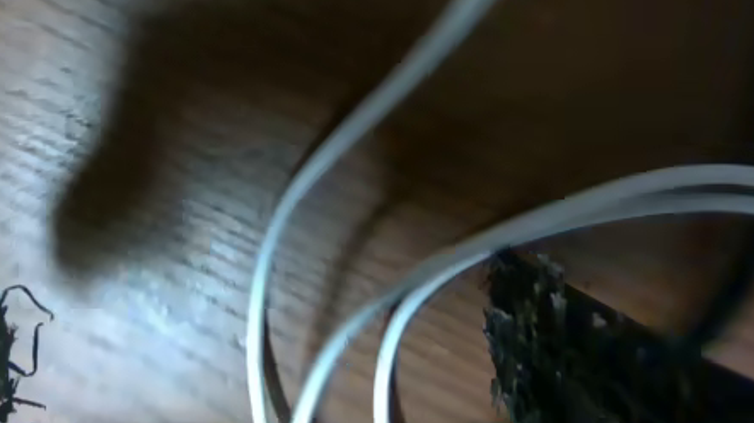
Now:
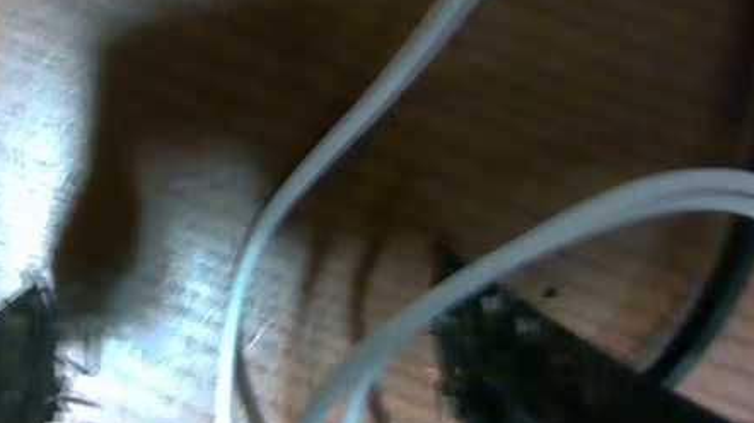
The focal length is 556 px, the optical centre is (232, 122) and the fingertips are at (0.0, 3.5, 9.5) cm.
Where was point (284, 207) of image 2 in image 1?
[310, 179]
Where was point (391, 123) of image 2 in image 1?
[416, 107]
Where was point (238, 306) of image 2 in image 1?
[262, 272]
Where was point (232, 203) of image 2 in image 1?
[262, 172]
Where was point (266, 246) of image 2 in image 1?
[292, 216]
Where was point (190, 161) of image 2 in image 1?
[224, 128]
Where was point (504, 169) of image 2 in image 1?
[522, 156]
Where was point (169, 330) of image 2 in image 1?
[194, 289]
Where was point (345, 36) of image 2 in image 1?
[378, 22]
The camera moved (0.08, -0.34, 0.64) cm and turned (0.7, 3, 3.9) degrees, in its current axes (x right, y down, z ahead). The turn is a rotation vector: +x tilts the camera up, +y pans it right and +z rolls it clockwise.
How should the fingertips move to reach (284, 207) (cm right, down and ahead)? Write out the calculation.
Match in image 1: (310, 179)
Lens distortion: small
Corrected for the turn = (310, 179) rotated by (-0.7, -3, -3.9) degrees = (285, 181)
Disparity in y = 181 - 207 = -26 px
Pixels from centre = 181 - 122 = 59 px
Depth = (focal length × move down - pixels from centre × move ahead) / disparity = (556 × (-0.34) - 59 × 0.64) / (-26) = (-189.04 - 37.76) / (-26) = -226.8 / (-26) = 8.7 cm
Right of the camera = (x - centre x) × depth / focal length = (284 - 232) × 8.7 / 556 = 0.8 cm
Down from the camera = (y - centre y) × depth / focal length = (207 - 122) × 8.7 / 556 = 1.3 cm
From the fingertips = (right, down, depth) - fingertips = (0.8, 1.3, 8.7) - (0.0, 3.5, 9.5) = (0.8, -2.2, -0.8) cm
Between the fingers? no
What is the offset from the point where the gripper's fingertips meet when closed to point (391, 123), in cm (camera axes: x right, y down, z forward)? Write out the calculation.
Match in image 1: (416, 107)
Lens distortion: small
Corrected for the turn = (416, 107) rotated by (-0.7, -3, -3.9) degrees = (383, 103)
Disparity in y = 103 - 123 = -20 px
Pixels from centre = 103 - 122 = -19 px
Depth = (focal length × move down - pixels from centre × move ahead) / disparity = (556 × (-0.34) - (-19) × 0.64) / (-20) = (-189.04 - (-12.16)) / (-20) = -176.88 / (-20) = 8.8 cm
Right of the camera = (x - centre x) × depth / focal length = (391 - 232) × 8.8 / 556 = 2.5 cm
Down from the camera = (y - centre y) × depth / focal length = (123 - 122) × 8.8 / 556 = 0.0 cm
From the fingertips = (right, down, depth) - fingertips = (2.5, 0.0, 8.8) - (0.0, 3.5, 9.5) = (2.5, -3.5, -0.7) cm
Between the fingers? no
